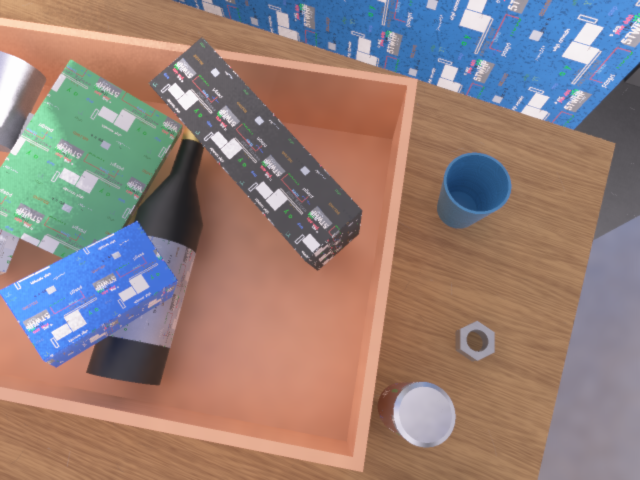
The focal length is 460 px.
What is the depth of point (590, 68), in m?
0.712
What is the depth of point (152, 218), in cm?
51.1
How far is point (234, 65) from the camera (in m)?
0.532
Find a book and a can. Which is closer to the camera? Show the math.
Book: at (82, 163), depth: about 50.9 cm
Can: at (417, 412), depth: about 39.7 cm
Comparison: 39.7 < 50.9
Answer: can
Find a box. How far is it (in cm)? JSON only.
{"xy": [90, 294], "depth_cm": 40.5}
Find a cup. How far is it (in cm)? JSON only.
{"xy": [472, 189], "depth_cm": 58.3}
